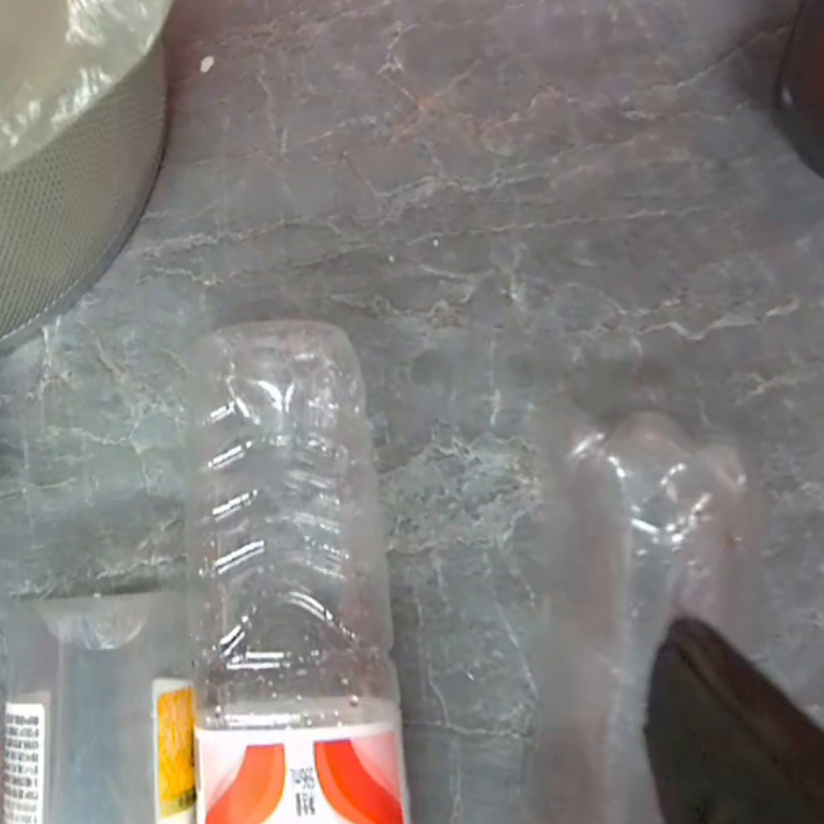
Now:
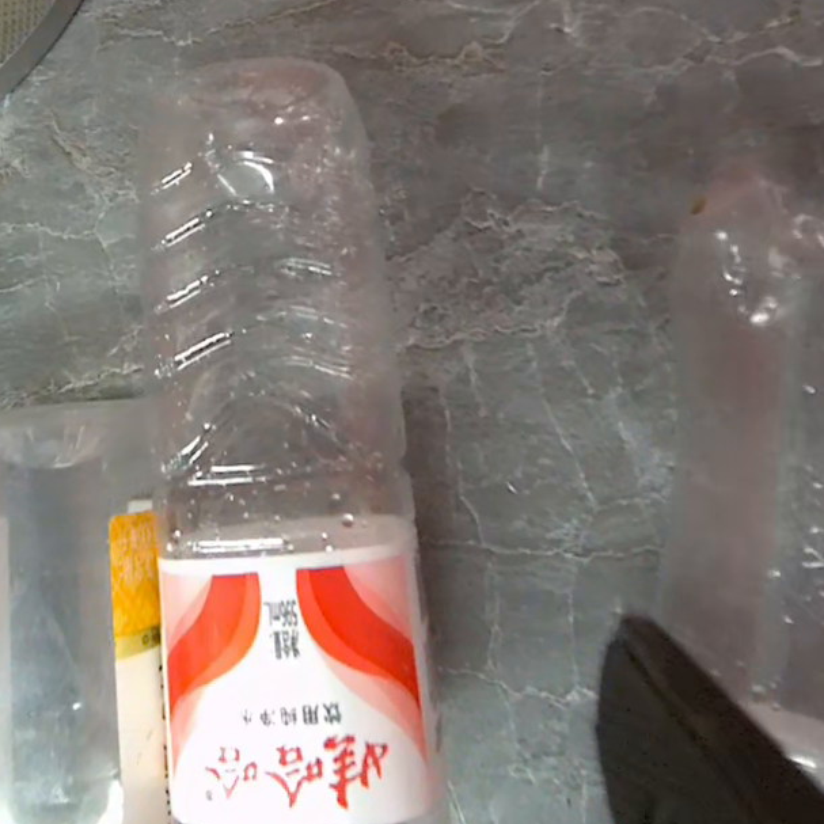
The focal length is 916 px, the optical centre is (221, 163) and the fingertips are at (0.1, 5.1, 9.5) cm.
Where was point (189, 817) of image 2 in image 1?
out of view
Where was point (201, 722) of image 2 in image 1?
out of view
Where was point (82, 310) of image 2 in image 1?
[116, 507]
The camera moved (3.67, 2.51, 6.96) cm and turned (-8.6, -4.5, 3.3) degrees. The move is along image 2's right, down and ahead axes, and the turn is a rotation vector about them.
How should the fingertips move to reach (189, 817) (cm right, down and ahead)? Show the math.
In image 1: out of view, so can't triangulate
Estimated depth ≈ 19.2 cm
Right of the camera ≈ -0.7 cm
Down from the camera ≈ 12.8 cm
From the fingertips = (right, down, depth) - fingertips = (-0.7, 12.8, 19.2) - (0.1, 5.1, 9.5) = (-0.8, 7.7, 9.7) cm
Between the fingers? no
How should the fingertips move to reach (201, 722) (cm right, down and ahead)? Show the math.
In image 1: out of view, so can't triangulate
Estimated depth ≈ 19.3 cm
Right of the camera ≈ -0.4 cm
Down from the camera ≈ 11.0 cm
From the fingertips = (right, down, depth) - fingertips = (-0.4, 11.0, 19.3) - (0.1, 5.1, 9.5) = (-0.5, 5.9, 9.8) cm
Between the fingers? no
